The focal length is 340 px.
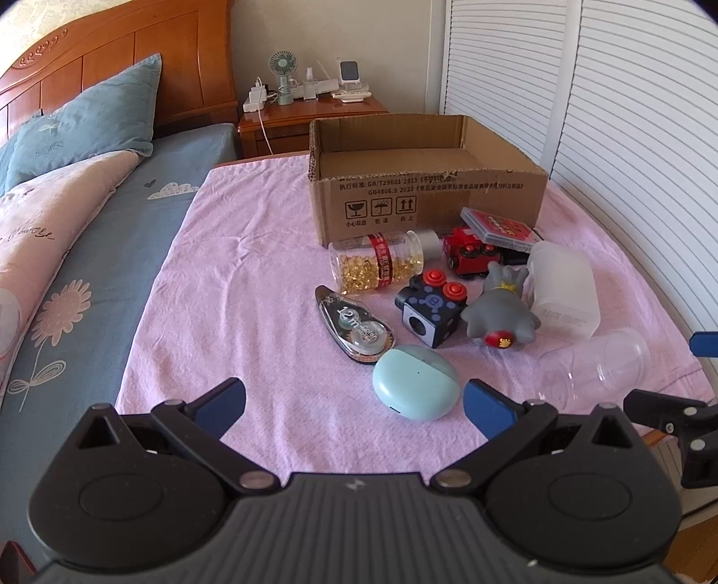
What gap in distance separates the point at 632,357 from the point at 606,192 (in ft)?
1.53

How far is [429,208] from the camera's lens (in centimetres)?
31.5

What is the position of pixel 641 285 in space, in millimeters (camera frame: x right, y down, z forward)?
(335, -19, 281)

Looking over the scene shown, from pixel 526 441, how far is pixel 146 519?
85 mm

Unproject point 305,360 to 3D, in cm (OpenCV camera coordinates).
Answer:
(-3.6, 4.4, 24.7)

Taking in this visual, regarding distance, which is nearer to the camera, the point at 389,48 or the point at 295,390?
the point at 295,390

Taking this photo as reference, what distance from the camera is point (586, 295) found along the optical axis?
0.767 ft

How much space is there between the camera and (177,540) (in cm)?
3.9

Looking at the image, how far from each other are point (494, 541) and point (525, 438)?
0.04 meters

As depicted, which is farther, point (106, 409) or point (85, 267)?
point (85, 267)

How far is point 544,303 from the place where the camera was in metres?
0.23

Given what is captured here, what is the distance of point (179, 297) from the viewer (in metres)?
0.30

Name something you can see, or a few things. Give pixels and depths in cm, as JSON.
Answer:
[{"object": "pink cloth", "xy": [251, 287], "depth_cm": 30.4}, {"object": "mint oval case", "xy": [414, 382], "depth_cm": 20.8}]

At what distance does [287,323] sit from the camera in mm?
273

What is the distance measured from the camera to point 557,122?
1.931 feet

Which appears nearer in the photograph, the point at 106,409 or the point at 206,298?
the point at 106,409

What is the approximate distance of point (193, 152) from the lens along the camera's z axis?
802 millimetres

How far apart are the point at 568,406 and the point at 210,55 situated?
1.29 metres
